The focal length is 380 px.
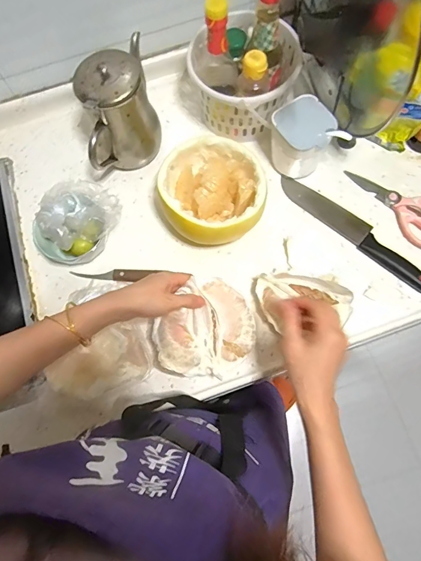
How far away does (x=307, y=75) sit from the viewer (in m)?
0.643

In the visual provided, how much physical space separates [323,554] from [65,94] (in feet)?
2.523

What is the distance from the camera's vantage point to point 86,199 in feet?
1.961

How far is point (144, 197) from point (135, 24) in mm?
285

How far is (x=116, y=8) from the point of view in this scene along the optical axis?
1.992 ft

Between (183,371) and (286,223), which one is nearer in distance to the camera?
(183,371)

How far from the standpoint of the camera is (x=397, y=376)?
4.798 feet

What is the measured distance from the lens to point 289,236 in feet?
1.998

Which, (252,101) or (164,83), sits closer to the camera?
(252,101)

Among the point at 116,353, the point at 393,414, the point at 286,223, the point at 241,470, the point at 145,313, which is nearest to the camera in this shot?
the point at 241,470

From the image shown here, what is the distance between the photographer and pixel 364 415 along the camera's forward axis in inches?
54.04

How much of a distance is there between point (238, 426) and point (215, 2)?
553mm

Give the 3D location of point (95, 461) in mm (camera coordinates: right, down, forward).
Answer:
(-92, 145, 306)

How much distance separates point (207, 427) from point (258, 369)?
0.454ft

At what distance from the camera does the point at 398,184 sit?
638mm

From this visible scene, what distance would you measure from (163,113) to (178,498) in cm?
62.5

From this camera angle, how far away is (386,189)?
2.062 ft

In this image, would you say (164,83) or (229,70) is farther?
(164,83)

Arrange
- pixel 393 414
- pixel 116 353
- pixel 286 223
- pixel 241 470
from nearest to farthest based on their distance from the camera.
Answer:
pixel 241 470 < pixel 116 353 < pixel 286 223 < pixel 393 414

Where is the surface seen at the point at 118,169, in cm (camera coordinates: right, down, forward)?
(-15.8, -19.1, 65.0)

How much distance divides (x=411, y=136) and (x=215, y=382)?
497mm

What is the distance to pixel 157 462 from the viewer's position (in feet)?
1.045

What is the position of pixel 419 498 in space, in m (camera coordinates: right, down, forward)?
(0.746, 0.777, 1.373)
